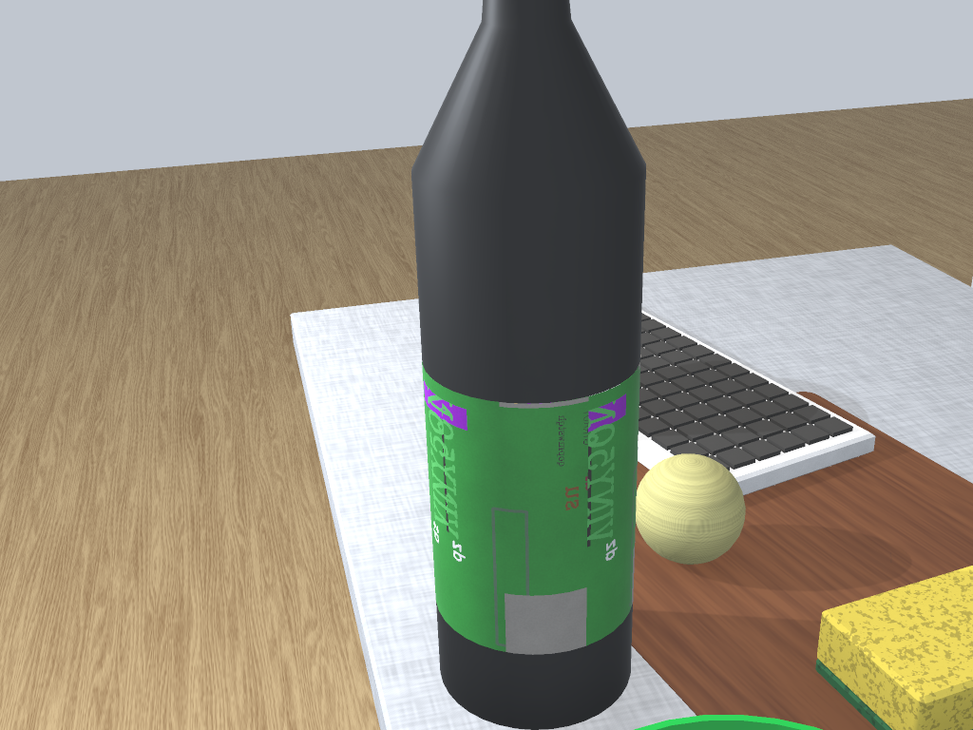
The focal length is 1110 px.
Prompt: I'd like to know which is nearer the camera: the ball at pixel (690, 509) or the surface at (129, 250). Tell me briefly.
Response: The ball at pixel (690, 509) is closest.

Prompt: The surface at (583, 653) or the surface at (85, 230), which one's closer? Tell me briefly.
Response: Pretty sure it's the surface at (583, 653).

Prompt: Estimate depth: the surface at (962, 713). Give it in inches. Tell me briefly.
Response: Estimated at 17.6in.

